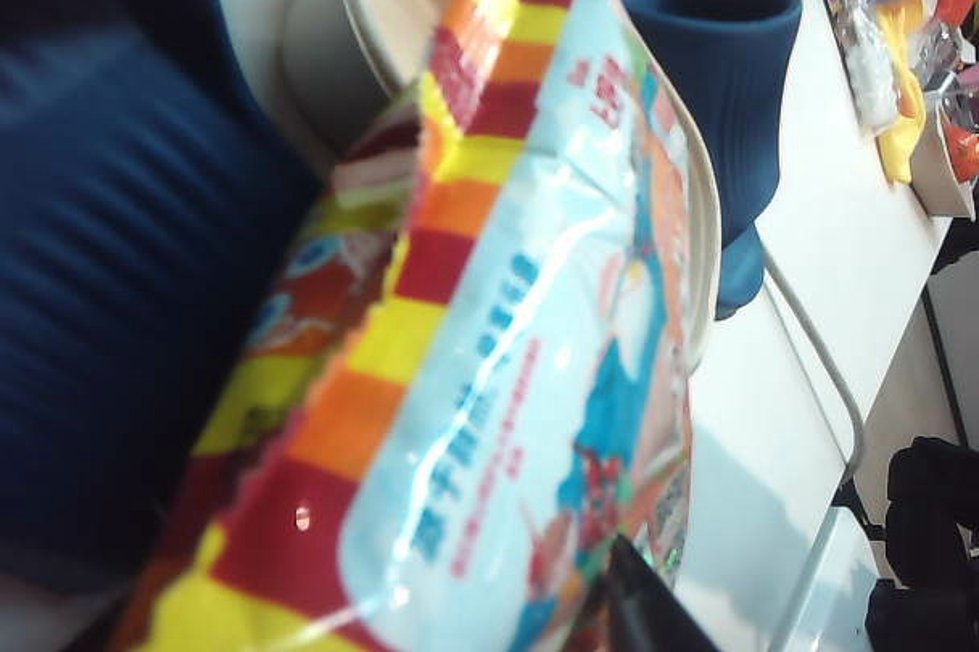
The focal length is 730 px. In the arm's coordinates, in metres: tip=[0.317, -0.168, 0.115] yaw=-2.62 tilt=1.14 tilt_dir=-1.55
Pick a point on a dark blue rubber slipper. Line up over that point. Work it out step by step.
Dark blue rubber slipper: at (709, 28)
Going straight down, the gripper lands at: (406, 560)
Error right in the image ≈ 0.140 m
Error up in the image ≈ 0.187 m
Image right, in the arm's axes = (cos(yaw), sin(yaw)) = (cos(-2.62), sin(-2.62)) = (-0.867, -0.498)
Image up, in the arm's axes = (-sin(yaw), cos(yaw)) = (0.498, -0.867)
Move = error right * image right + error up * image up = 0.140 * (-0.867, -0.498) + 0.187 * (0.498, -0.867) = (-0.028, -0.232) m
Goal = tip + move = (0.317, -0.168) + (-0.028, -0.232) = (0.289, -0.400) m
Length of the move = sqrt((-0.028)^2 + (-0.232)^2) = 0.234 m
Already lined up (within 0.02 m)? 0.234 >= 0.02, so no
